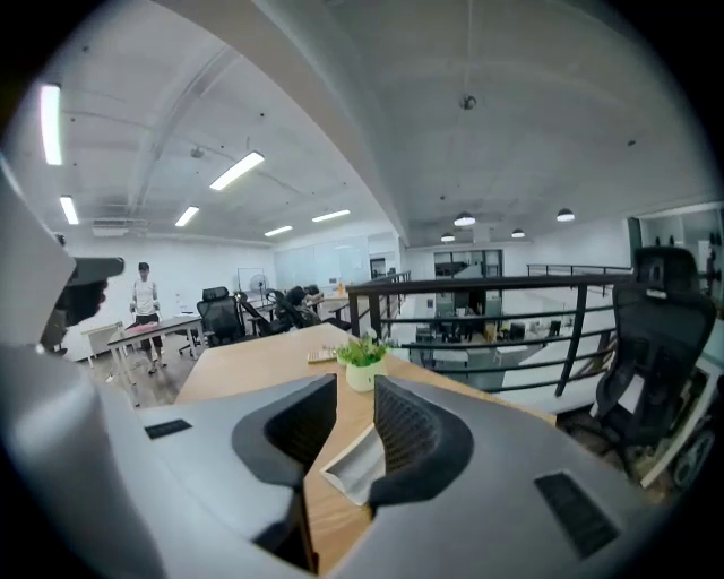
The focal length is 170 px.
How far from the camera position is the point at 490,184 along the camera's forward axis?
369.3 centimetres

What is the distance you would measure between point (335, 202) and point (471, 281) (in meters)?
5.461

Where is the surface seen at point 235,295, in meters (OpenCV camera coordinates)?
(-1.627, 0.042, 1.990)

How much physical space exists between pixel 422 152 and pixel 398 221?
1.530 meters

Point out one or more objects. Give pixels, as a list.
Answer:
- case [358, 464]

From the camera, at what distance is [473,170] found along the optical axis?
10.374ft

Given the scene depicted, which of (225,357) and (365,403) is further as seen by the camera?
(225,357)

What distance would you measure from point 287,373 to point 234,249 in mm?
6586

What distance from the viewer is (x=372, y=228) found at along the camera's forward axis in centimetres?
549.9

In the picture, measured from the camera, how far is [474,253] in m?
6.113

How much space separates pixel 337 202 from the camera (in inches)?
207.92

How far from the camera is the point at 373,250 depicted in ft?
19.261

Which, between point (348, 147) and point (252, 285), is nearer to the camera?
point (348, 147)

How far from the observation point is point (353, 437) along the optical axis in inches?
11.87

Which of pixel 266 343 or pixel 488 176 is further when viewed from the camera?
pixel 488 176

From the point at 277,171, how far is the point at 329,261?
10.725 ft

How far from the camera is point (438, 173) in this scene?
3.469 m

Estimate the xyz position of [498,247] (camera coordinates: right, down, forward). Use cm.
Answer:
(563.7, -183.8, 566.8)
